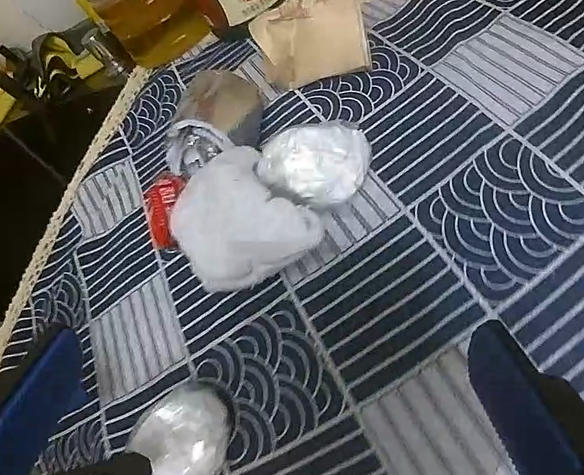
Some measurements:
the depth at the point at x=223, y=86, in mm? 309 millimeters.
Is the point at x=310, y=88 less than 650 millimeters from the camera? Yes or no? Yes.
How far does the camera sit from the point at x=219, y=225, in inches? 9.3 inches.
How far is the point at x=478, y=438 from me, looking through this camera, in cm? 17.4 centimeters.
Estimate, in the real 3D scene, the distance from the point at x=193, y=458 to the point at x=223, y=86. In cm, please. 22.9 centimeters.
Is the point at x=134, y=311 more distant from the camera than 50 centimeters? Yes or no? No.
